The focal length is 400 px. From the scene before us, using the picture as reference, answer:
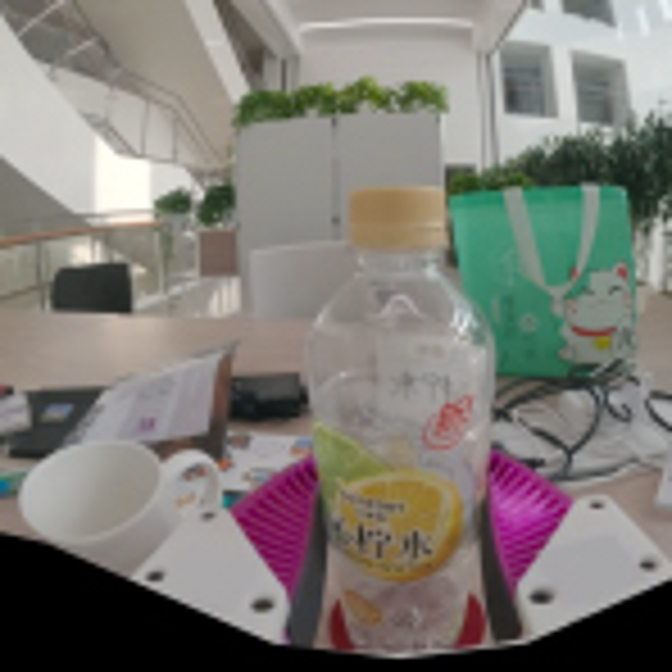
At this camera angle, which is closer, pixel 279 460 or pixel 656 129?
pixel 279 460

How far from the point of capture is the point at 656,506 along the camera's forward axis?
19.9cm

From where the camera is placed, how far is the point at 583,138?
3193 mm

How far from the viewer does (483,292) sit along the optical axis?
0.470 meters

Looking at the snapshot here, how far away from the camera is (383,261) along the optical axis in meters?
0.107

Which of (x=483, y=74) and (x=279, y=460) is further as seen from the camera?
(x=483, y=74)

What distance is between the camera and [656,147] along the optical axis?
2064mm

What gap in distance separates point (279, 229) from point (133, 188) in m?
2.838

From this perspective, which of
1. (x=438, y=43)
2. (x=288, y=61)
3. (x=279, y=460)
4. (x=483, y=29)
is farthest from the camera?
(x=288, y=61)

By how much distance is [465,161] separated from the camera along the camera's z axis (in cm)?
688.1

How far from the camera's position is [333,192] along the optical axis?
2.774m

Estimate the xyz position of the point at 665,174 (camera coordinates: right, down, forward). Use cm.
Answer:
(246.2, -119.0, 204.5)

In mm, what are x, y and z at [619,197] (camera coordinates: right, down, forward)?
(342, -165, 372)

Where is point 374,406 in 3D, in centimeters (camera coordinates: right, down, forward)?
(0.9, 1.8, 10.0)

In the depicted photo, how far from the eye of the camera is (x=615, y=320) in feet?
1.292

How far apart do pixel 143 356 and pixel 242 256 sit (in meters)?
2.489

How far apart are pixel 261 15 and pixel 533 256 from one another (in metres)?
8.111

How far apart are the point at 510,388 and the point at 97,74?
19.822 ft

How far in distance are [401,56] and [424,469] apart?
28.864ft

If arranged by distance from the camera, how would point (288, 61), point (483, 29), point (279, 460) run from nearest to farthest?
point (279, 460), point (483, 29), point (288, 61)

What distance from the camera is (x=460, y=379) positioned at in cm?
9.8

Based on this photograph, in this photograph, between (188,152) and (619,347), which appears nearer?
(619,347)

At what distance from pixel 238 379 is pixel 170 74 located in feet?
22.576
